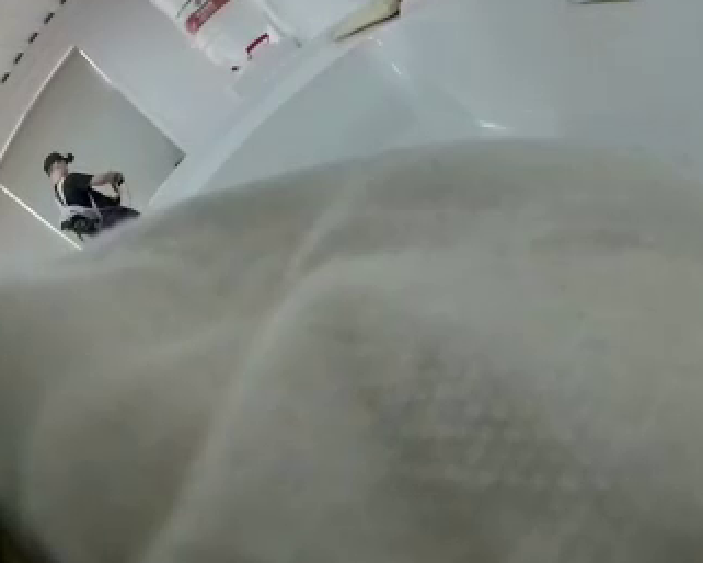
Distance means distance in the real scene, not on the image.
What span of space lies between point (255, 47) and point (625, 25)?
4.444 ft

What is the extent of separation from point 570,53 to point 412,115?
23.5 cm

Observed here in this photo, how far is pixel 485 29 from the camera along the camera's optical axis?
0.225 meters

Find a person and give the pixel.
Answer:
[82,191]

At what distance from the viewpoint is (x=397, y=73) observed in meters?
0.372

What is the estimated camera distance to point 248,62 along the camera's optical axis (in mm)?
1185

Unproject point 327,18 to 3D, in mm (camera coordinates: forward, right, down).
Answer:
(736, -106, -628)

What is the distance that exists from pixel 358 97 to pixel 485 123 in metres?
0.166

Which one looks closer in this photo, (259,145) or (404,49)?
(404,49)

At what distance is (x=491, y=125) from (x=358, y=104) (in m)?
0.173

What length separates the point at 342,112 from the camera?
389 millimetres

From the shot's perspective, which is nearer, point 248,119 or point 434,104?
point 434,104

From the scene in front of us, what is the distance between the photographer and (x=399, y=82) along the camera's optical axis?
0.377 metres

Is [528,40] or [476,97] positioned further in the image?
[476,97]

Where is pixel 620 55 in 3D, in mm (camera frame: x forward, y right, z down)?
(135, 146, -146)

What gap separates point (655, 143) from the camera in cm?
14.1

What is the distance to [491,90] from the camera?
26.1 centimetres

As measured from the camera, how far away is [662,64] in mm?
112
